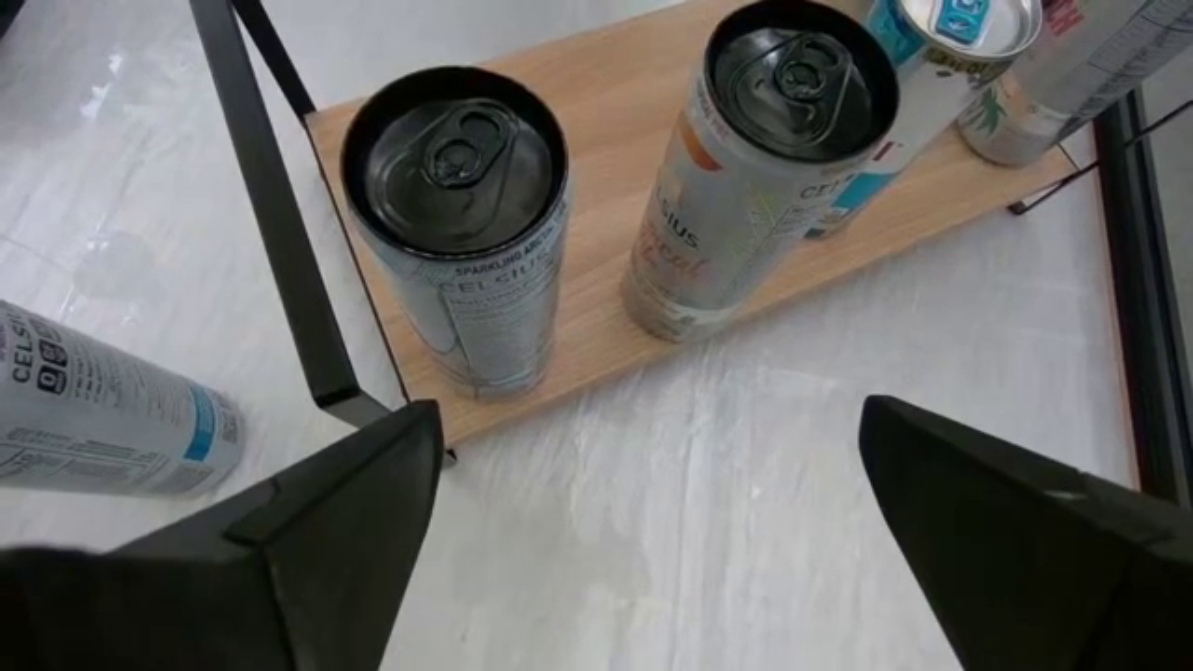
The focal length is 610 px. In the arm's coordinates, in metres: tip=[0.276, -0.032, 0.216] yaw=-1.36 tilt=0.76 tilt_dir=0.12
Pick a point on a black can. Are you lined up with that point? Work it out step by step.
Black can: pixel (457, 222)
Going straight down, the gripper lands at: (580, 537)
Offset right in the picture ≈ -0.042 m
Offset up in the picture ≈ 0.055 m
Picture right, in the arm's axes = (cos(yaw), sin(yaw)) = (cos(-1.36), sin(-1.36)) = (0.209, -0.978)
Picture up, in the arm's axes = (-sin(yaw), cos(yaw)) = (0.978, 0.209)
Move = offset right × picture right + offset up × picture up = -0.042 × (0.209, -0.978) + 0.055 × (0.978, 0.209) = (0.045, 0.053) m
Target = tip + move = (0.276, -0.032) + (0.045, 0.053) = (0.321, 0.021) m
Distance to move = √(0.045² + 0.053²) = 0.070 m
Lined up (within 0.02 m)? 0.070 ≥ 0.02, so no
